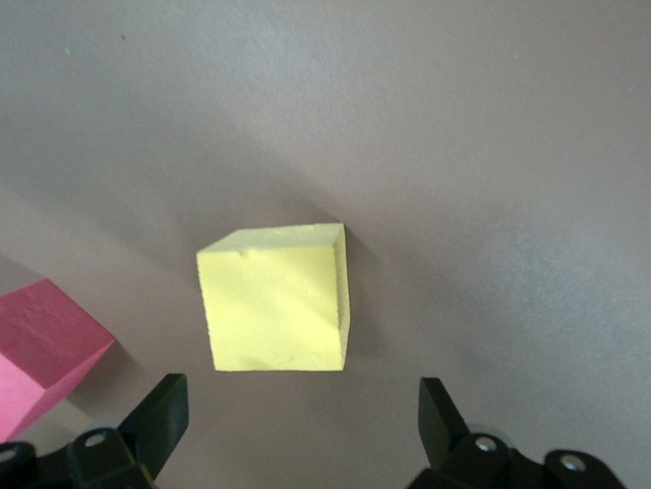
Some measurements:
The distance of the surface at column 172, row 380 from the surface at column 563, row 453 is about 124mm.
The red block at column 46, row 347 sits 218mm from the camera.
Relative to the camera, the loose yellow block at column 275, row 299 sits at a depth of 178mm.
